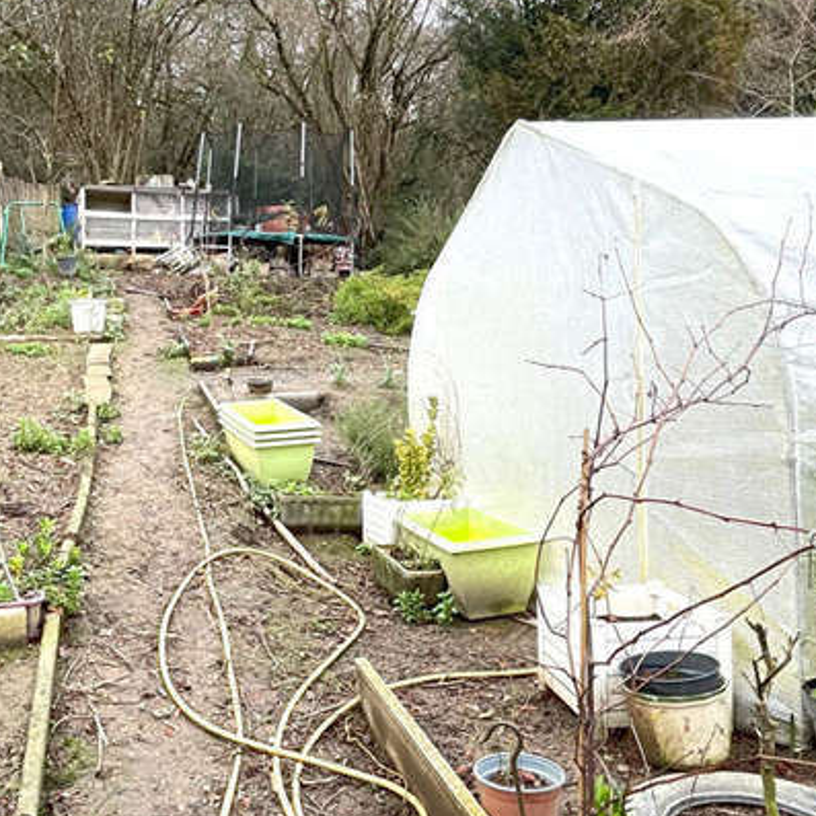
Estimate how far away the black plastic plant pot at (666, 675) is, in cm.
345.9
